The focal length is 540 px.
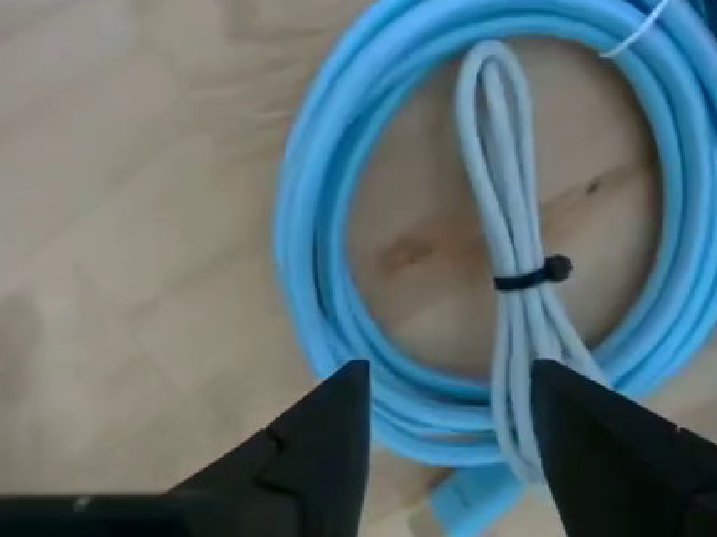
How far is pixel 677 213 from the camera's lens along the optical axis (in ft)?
0.461

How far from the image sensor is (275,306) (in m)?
0.151

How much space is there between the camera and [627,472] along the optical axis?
0.217 ft

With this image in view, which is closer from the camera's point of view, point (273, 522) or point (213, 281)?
point (273, 522)

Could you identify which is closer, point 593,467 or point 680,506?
point 680,506

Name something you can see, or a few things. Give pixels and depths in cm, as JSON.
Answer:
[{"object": "thinner grey lead", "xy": [516, 295], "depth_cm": 13.2}]

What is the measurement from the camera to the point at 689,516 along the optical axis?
0.054 meters

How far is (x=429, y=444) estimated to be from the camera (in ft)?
0.489

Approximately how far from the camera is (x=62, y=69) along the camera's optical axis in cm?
12.7

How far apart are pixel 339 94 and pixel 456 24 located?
0.099 feet

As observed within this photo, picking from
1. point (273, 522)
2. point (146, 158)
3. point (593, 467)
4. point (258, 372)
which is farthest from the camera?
point (258, 372)

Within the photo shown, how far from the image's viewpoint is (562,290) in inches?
6.15

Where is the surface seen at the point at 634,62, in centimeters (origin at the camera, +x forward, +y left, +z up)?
(12.6, -6.6, 5.0)

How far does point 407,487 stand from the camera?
17.7 cm

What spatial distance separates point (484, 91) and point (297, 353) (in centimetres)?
8.7

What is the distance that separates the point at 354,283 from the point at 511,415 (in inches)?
2.15

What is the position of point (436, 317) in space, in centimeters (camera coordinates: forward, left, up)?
(15.6, -2.3, -1.4)
